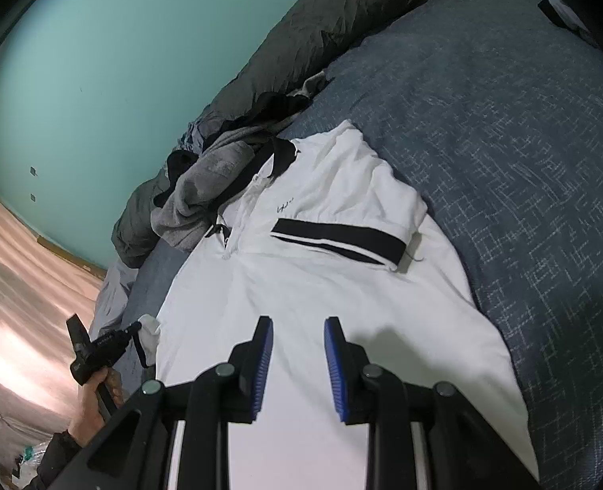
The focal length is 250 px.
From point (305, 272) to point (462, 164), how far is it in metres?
0.177

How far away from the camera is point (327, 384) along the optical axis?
154 mm

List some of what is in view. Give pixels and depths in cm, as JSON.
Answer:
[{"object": "white polo shirt", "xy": [339, 291], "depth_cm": 19.4}]

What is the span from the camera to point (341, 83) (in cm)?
49.6

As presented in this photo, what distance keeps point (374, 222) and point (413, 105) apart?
0.651 ft

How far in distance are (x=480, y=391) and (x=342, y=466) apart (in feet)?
0.315

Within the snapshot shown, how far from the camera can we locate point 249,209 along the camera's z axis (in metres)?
0.401

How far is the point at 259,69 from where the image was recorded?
71.1 centimetres

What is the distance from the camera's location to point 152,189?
1.073 m

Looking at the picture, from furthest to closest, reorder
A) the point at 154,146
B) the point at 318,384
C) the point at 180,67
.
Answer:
the point at 154,146 > the point at 180,67 > the point at 318,384

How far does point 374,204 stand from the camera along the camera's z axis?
192 mm

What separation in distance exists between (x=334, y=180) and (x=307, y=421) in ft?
0.729

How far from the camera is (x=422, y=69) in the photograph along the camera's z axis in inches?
11.27

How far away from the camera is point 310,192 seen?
10.34 inches

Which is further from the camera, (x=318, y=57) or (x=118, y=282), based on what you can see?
(x=118, y=282)

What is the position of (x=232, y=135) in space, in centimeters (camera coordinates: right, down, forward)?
(-16.7, -27.3, 55.0)

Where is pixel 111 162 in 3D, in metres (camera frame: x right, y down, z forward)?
(-1.168, -0.537, 1.124)
